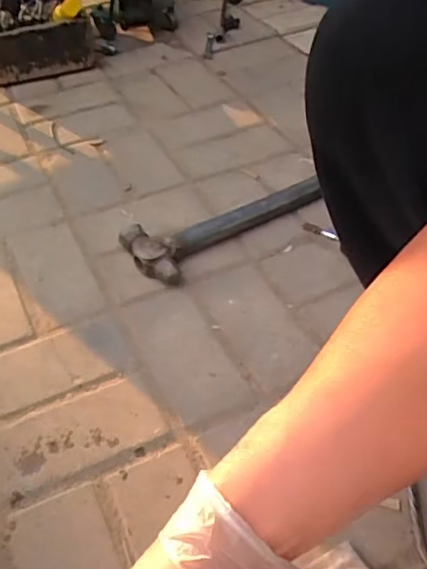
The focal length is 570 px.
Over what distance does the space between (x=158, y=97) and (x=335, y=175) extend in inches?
30.16

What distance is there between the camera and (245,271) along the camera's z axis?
2.483 ft

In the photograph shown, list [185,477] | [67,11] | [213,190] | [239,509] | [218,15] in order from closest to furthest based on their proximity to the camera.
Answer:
[239,509], [185,477], [213,190], [67,11], [218,15]

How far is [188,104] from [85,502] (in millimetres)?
742

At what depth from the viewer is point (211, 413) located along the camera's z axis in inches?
24.18

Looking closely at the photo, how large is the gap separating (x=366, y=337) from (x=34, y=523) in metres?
0.407

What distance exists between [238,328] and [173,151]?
384 mm

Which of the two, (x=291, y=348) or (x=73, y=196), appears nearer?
(x=291, y=348)

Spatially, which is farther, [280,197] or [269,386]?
[280,197]

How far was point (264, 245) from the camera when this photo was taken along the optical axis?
31.10 inches

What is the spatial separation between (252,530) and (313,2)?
1283 millimetres

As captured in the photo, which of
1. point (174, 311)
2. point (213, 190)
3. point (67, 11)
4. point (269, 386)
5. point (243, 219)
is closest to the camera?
point (269, 386)

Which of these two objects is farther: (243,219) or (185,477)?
(243,219)

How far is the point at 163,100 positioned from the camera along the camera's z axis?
105.7 cm

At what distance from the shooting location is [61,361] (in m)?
0.656

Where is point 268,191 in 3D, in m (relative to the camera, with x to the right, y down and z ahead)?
(0.081, -0.139, 0.871)

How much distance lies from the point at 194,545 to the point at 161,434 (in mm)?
344

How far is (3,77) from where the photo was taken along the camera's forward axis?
1081 mm

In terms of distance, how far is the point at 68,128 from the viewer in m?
0.985

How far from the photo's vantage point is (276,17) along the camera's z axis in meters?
1.242

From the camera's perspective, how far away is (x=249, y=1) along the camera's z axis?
131.2 centimetres

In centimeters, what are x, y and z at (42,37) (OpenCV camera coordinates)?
(-31.4, -45.4, 104.7)

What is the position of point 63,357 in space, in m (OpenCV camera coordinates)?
(-0.175, 0.086, 0.659)
